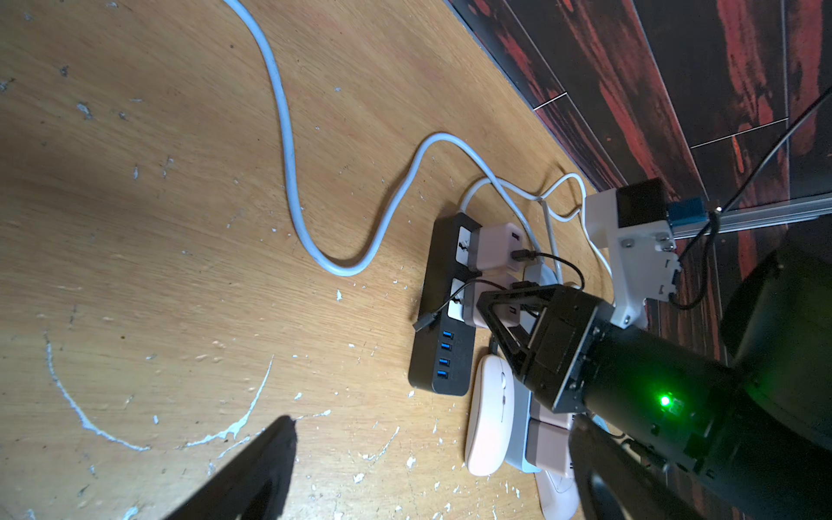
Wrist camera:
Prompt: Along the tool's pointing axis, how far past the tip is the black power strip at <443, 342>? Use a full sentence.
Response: Looking down the gripper's axis, the fingertips are behind the black power strip at <443, 342> by 13.8 cm.

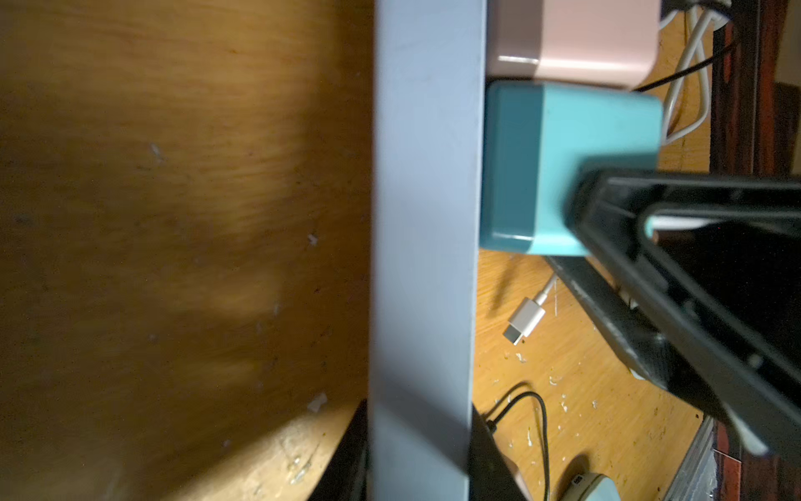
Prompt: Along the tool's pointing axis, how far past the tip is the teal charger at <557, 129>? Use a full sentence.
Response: Looking down the gripper's axis, the fingertips are behind the teal charger at <557, 129> by 1.0 cm.

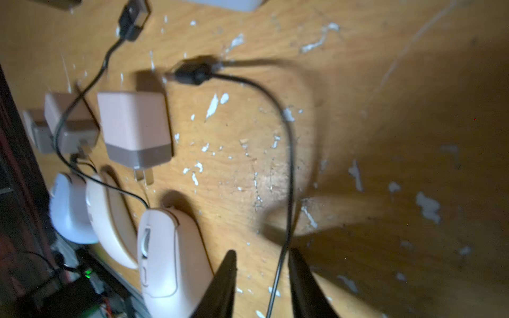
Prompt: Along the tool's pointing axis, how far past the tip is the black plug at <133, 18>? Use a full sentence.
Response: Looking down the gripper's axis, the fingertips are behind the black plug at <133, 18> by 7.0 cm.

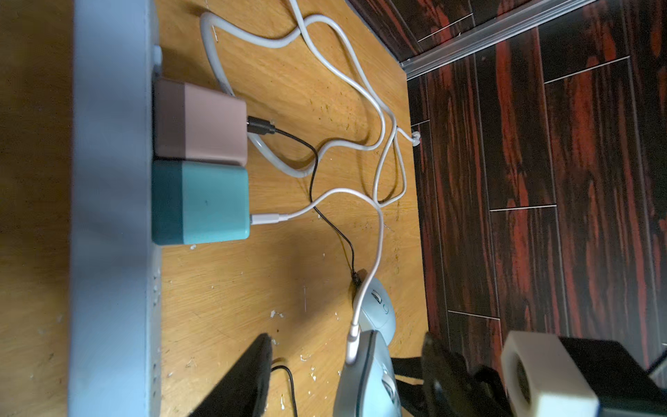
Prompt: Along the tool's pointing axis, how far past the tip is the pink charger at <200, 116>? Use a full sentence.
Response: Looking down the gripper's axis, the fingertips are behind the pink charger at <200, 116> by 7.4 cm.

